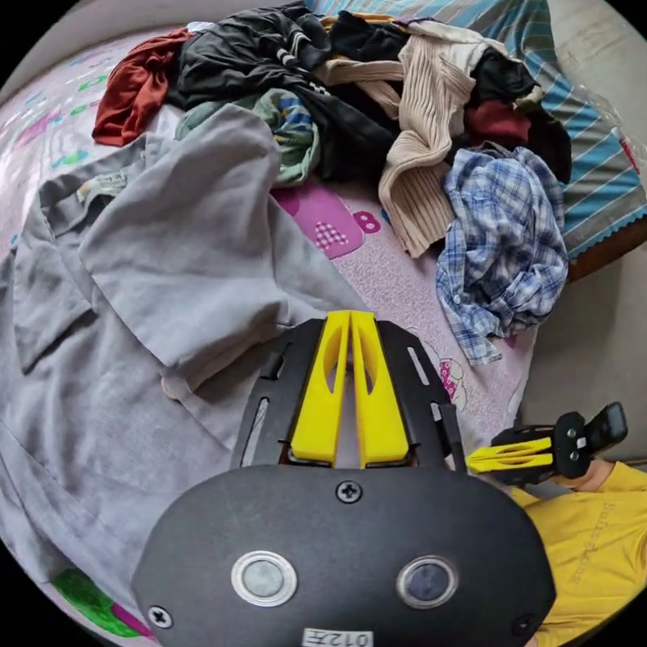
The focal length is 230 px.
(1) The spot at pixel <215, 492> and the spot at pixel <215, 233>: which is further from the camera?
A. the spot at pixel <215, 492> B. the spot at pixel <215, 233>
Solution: B
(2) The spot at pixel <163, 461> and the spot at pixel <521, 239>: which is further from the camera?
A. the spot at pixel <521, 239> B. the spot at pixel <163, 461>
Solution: A
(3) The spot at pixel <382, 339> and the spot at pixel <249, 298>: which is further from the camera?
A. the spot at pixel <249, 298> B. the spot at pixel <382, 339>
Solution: A
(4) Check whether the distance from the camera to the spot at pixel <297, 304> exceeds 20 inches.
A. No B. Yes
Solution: A
